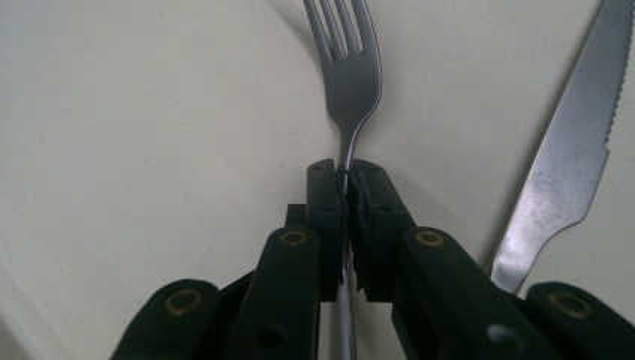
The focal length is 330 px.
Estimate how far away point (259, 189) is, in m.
0.119
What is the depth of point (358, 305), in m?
0.095
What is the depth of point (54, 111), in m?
0.132
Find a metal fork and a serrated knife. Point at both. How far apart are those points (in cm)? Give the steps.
Metal fork: at (348, 68), depth ≈ 9.9 cm
Serrated knife: at (569, 158), depth ≈ 10.8 cm
Difference across the image ≈ 7.9 cm
Depth difference = 10.8 - 9.9 = 0.9 cm
Straight-line distance = √(difference across the image² + depth difference²) = √(7.9² + 0.9²) = 8.0 cm
